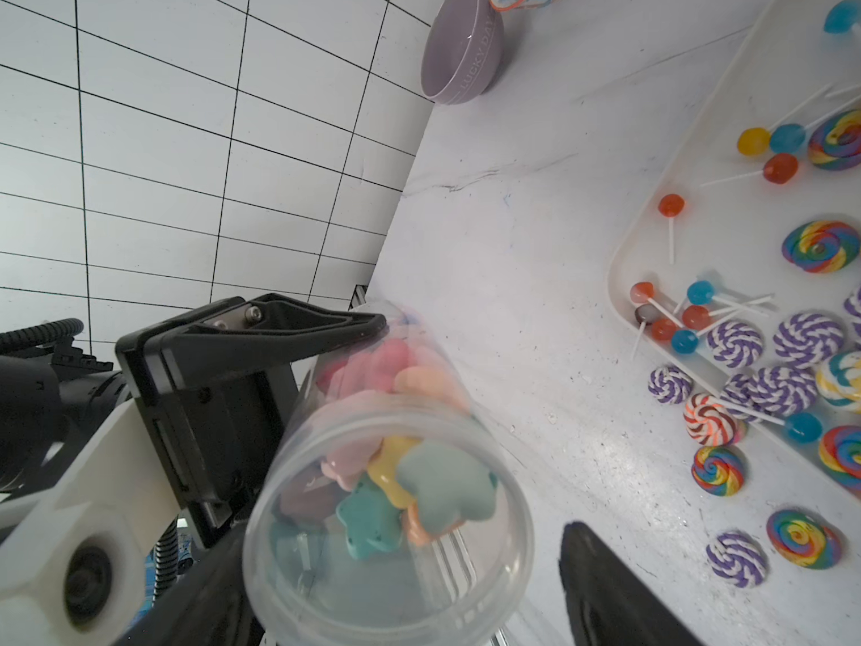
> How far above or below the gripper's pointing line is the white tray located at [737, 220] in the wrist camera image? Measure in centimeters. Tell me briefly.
Target offset 3.9 cm up.
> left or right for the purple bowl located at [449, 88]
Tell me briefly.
Confirmed: right.
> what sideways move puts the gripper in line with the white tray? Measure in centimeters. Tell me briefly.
Roughly 19.5 cm right.
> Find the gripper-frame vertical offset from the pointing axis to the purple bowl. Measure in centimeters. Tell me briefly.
Just 11.9 cm up.
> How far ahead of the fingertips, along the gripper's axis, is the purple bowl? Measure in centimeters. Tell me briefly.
It's 42.5 cm.
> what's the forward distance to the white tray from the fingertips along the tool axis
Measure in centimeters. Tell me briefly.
I'd say 17.0 cm.
